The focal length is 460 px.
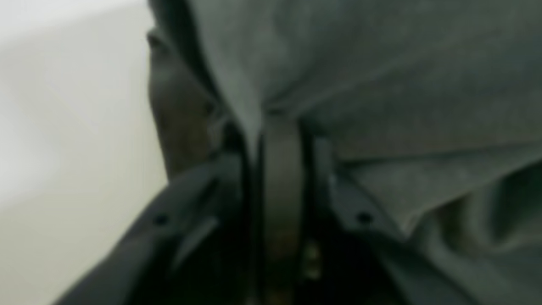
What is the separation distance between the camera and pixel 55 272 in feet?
0.540

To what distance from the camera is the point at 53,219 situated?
16.4 cm

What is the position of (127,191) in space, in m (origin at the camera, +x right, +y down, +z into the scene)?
(-0.049, 0.013, 0.157)

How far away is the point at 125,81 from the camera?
0.155 m

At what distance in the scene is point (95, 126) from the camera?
0.520 feet

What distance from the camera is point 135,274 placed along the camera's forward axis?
0.071 m

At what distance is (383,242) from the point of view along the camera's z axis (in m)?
0.079

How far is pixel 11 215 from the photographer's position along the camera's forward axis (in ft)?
0.550

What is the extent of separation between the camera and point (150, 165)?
0.155m

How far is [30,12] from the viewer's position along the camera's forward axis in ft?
0.531
